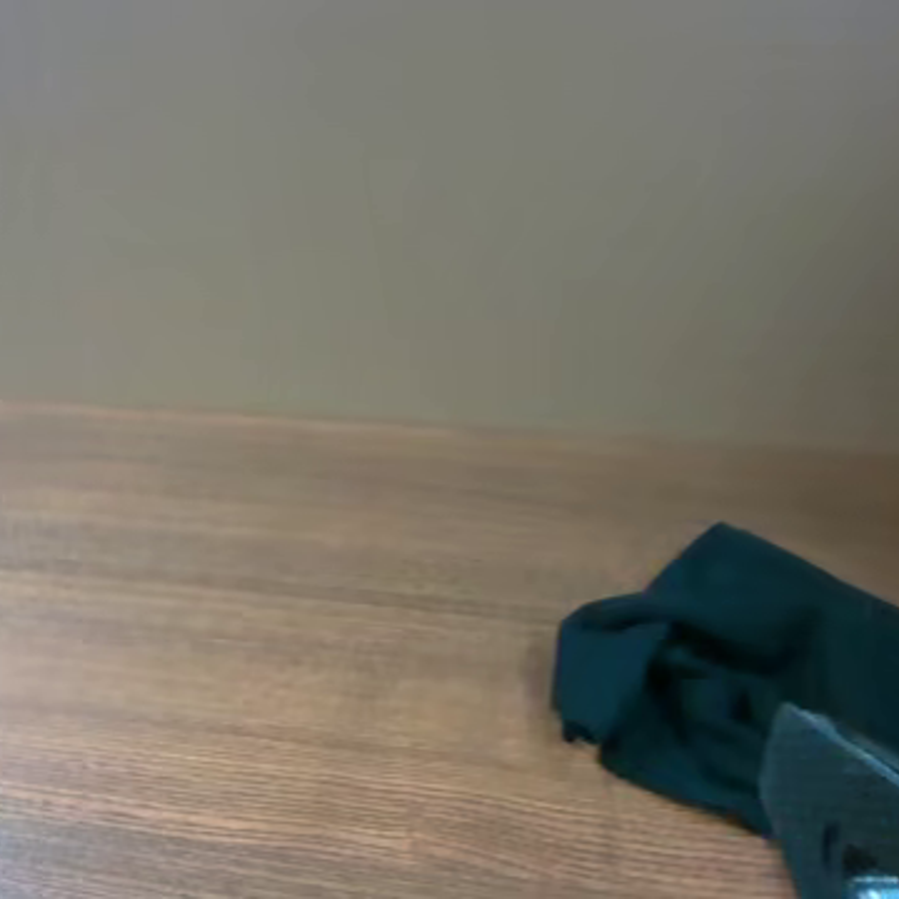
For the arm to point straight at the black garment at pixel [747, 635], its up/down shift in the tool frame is 14.2 centimetres down.
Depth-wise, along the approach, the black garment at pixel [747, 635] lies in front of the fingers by 20.6 centimetres.
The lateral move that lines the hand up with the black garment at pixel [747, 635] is 14.8 centimetres right.
